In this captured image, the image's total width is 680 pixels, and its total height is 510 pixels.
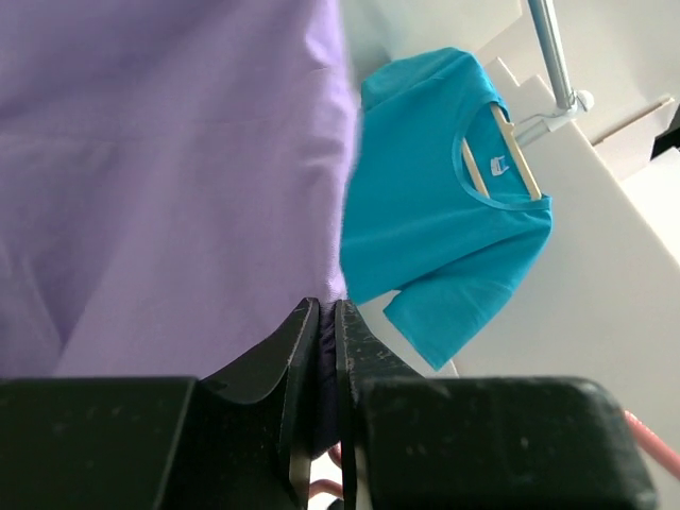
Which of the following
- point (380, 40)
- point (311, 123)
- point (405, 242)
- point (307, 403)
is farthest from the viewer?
point (380, 40)

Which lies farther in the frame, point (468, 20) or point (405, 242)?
point (468, 20)

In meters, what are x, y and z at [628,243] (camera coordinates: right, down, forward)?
(0.442, -0.026, 0.637)

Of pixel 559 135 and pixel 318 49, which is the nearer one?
pixel 318 49

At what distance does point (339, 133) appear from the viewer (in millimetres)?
161

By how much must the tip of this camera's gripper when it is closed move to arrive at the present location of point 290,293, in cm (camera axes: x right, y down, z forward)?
(-1.3, -0.4, 0.1)

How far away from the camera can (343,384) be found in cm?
7.6

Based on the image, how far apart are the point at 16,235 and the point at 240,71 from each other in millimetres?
129

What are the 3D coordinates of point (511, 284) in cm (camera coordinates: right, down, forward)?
(21.1, 2.9, 51.9)

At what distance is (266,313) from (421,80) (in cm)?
58.8

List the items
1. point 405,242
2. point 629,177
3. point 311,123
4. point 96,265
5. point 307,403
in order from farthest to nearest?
point 629,177
point 405,242
point 96,265
point 311,123
point 307,403

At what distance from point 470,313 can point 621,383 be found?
0.983 ft

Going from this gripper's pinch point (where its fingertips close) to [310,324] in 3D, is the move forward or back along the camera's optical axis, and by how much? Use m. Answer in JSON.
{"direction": "back", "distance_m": 0.034}

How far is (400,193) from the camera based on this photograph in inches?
24.90

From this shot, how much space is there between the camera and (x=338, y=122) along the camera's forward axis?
0.163 m

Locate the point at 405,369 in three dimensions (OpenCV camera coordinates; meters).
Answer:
(0.013, 0.022, 0.084)

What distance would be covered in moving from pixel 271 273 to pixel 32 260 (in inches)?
4.83

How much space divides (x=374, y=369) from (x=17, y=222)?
0.198 metres

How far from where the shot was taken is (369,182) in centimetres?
66.6

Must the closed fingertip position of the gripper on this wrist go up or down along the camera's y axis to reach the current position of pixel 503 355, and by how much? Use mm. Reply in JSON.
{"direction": "down", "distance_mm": 147}

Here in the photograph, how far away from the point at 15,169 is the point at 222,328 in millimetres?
135

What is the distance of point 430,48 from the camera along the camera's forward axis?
0.743m

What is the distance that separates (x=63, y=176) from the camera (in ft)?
0.683

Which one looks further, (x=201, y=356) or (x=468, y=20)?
(x=468, y=20)

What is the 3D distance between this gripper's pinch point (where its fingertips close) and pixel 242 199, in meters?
0.064

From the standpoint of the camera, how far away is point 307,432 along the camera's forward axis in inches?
3.74

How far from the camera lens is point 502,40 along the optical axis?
800mm
